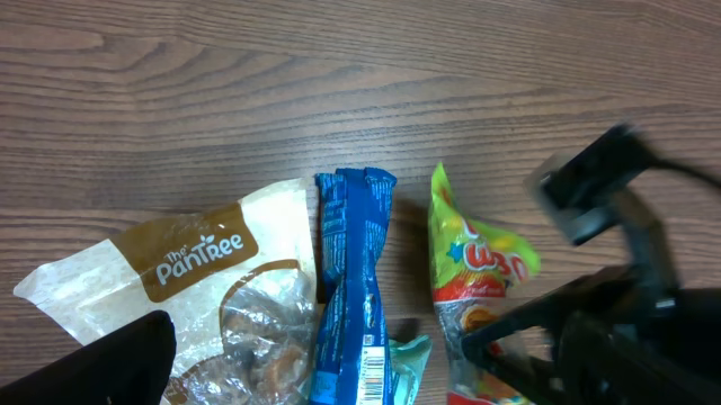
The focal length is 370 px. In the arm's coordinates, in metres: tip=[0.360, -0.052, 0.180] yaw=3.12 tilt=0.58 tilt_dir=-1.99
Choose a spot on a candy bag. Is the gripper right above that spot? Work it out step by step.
Candy bag: pixel (484, 260)
Where the gripper would land: (302, 270)
Error right in the picture ≈ 0.112 m
Error up in the picture ≈ 0.009 m
Picture right, in the arm's axes = (cos(yaw), sin(yaw)) = (cos(3.12), sin(3.12)) = (-1.000, 0.022)
Picture up, in the arm's axes = (-sin(yaw), cos(yaw)) = (-0.022, -1.000)
Move = error right · picture right + error up · picture up = 0.112 · (-1.000, 0.022) + 0.009 · (-0.022, -1.000) = (-0.112, -0.007) m
Target = tip + move = (0.360, -0.052) + (-0.112, -0.007) = (0.248, -0.059) m
Distance to move = √((-0.112)² + (-0.007)²) = 0.112 m
Lined up (within 0.02 m)? 0.112 ≥ 0.02, so no
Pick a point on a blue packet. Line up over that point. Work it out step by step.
Blue packet: pixel (352, 372)
Where the gripper would land: (302, 270)
Error right in the picture ≈ 0.026 m
Error up in the picture ≈ -0.055 m
Picture right, in the arm's axes = (cos(yaw), sin(yaw)) = (cos(3.12), sin(3.12)) = (-1.000, 0.022)
Picture up, in the arm's axes = (-sin(yaw), cos(yaw)) = (-0.022, -1.000)
Move = error right · picture right + error up · picture up = 0.026 · (-1.000, 0.022) + (-0.055) · (-0.022, -1.000) = (-0.025, 0.056) m
Target = tip + move = (0.360, -0.052) + (-0.025, 0.056) = (0.335, 0.004) m
Distance to move = √((-0.025)² + 0.056²) = 0.061 m
Lined up already (within 0.02 m)? 0.061 ≥ 0.02, so no
